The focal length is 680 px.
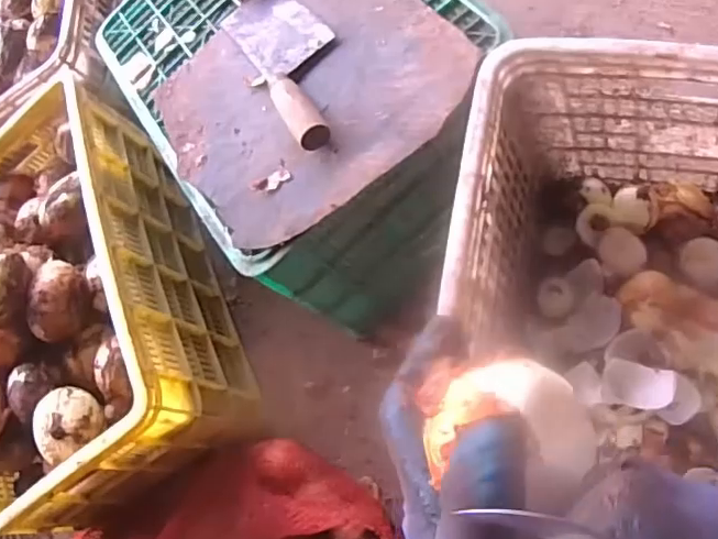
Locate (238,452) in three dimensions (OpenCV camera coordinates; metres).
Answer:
(-0.146, 0.207, 0.768)

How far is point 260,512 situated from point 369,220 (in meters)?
0.362

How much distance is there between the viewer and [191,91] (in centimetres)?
72.6

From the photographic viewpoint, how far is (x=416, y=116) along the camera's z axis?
23.56 inches

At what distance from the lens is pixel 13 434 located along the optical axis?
0.742 meters

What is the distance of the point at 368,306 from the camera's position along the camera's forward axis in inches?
32.52

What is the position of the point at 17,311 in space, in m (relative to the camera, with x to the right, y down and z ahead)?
(-0.418, 0.034, 0.746)

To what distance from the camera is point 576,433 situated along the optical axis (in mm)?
261

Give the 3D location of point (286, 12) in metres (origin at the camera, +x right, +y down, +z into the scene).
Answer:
(-0.090, -0.281, 0.706)

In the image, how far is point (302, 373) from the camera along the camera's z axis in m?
0.942

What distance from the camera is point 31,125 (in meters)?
0.916

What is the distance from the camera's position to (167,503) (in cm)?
77.1

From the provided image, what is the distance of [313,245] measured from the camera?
0.641m
